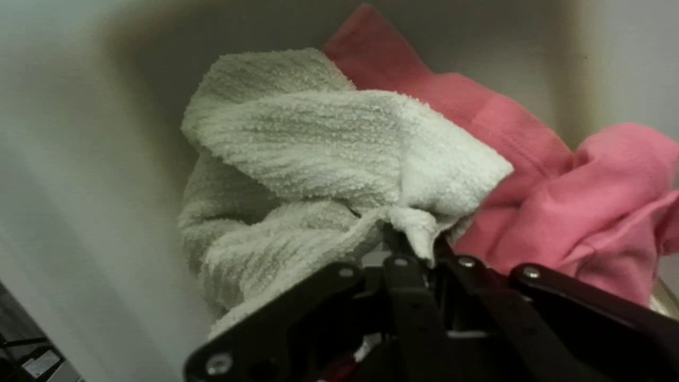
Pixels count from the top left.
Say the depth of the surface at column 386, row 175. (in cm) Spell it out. sixteen centimetres
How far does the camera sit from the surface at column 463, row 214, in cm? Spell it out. fifteen centimetres
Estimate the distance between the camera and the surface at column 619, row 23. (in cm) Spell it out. eighteen centimetres
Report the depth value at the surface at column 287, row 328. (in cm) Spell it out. nine centimetres
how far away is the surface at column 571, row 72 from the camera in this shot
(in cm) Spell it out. nineteen centimetres
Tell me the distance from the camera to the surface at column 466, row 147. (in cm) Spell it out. fifteen centimetres
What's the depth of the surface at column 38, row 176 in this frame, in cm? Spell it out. fifteen centimetres
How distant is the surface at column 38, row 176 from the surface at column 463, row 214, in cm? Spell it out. sixteen centimetres
